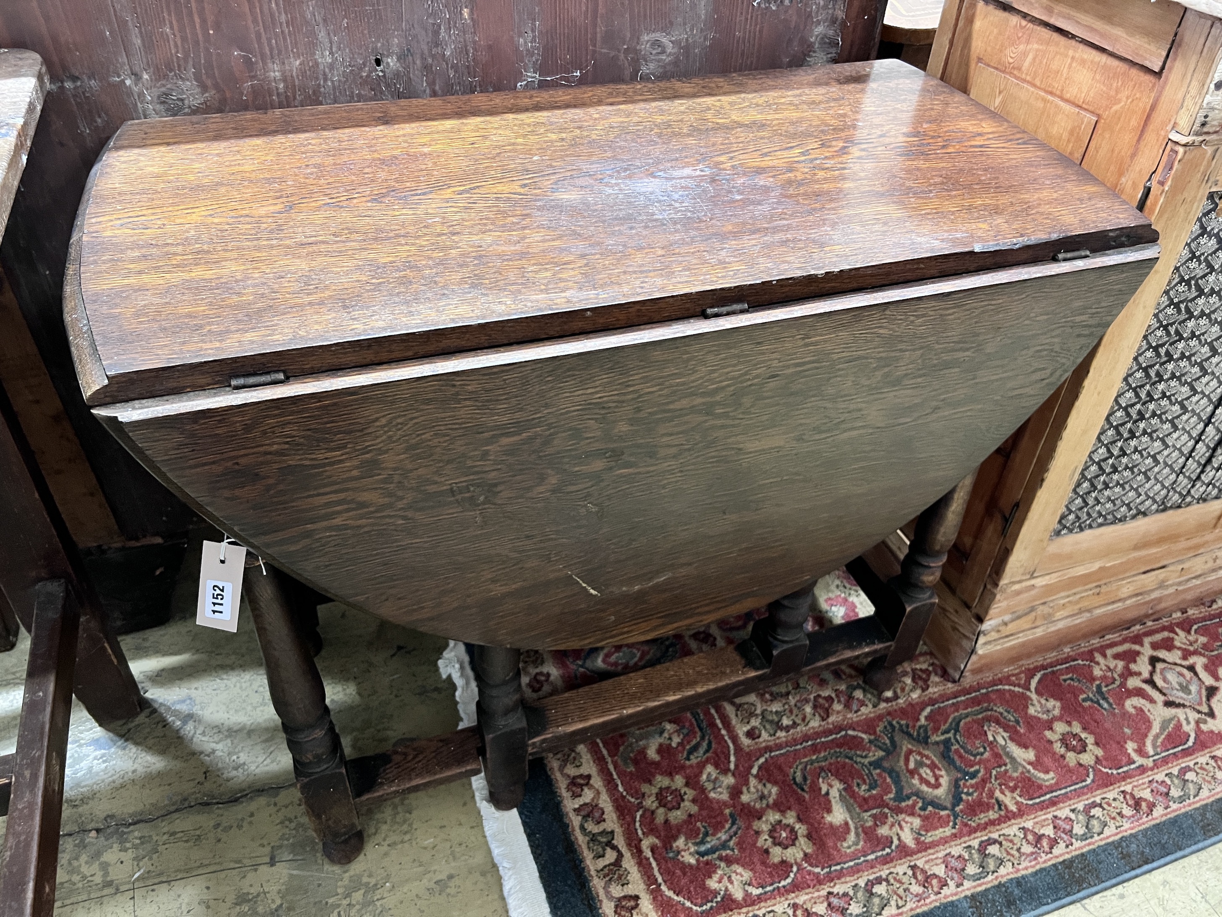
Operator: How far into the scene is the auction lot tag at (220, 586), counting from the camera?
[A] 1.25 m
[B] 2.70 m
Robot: A
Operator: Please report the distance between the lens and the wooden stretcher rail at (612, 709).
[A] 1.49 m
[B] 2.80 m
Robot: A
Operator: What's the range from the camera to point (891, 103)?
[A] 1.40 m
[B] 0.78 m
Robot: A
